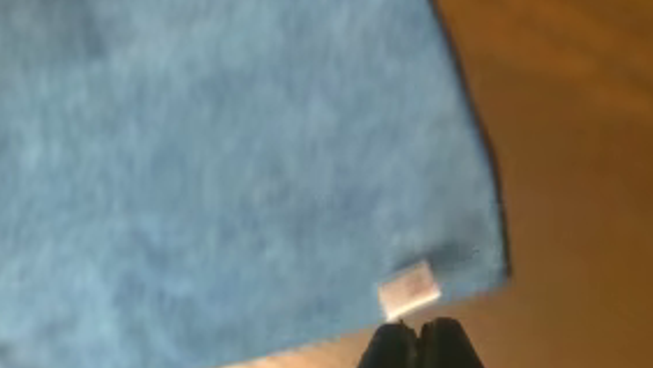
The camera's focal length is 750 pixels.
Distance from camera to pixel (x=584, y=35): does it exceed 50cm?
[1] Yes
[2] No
[2]
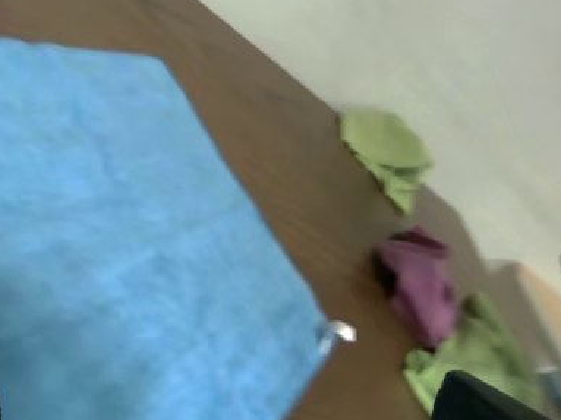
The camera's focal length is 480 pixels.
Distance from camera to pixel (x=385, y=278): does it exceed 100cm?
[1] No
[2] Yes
[1]
